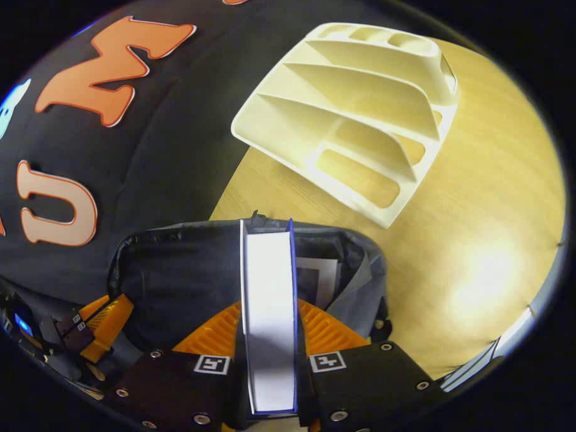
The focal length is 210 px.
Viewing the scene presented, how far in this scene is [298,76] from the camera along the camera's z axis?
0.883ft

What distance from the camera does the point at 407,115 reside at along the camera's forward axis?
256mm

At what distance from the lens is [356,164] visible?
1.078 ft

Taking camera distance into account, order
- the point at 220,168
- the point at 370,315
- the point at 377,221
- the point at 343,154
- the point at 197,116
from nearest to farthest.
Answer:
the point at 370,315
the point at 377,221
the point at 343,154
the point at 197,116
the point at 220,168

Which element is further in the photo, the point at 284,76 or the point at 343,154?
the point at 343,154

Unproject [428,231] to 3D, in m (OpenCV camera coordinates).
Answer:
(0.187, 0.022, 0.220)

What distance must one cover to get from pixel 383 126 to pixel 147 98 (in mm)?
509

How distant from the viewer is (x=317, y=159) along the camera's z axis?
0.381m

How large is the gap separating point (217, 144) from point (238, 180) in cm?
14.0

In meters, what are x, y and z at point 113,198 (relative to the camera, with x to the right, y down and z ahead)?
(-0.503, -0.061, 0.425)

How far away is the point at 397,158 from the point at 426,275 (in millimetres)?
171

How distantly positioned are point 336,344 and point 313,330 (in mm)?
20

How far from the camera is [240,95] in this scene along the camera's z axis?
0.453m

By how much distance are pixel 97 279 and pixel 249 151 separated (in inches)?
32.69

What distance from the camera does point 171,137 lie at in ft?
1.379

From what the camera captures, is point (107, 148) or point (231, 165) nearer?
point (107, 148)

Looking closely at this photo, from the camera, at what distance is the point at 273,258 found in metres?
0.135

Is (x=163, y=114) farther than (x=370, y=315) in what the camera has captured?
Yes

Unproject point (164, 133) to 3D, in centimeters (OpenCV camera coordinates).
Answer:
(-30.2, -24.3, 40.1)

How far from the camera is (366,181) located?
31.3 centimetres

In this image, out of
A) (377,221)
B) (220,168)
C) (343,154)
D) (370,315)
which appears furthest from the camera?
(220,168)

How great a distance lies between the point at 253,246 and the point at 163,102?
478 mm

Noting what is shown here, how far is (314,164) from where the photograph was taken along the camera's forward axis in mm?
383
